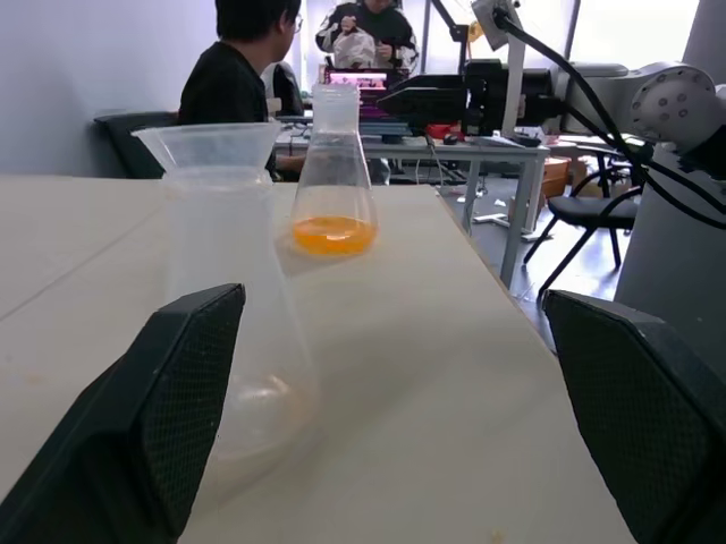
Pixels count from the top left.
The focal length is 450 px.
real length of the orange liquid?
3.2 inches.
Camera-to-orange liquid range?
17.0 inches.
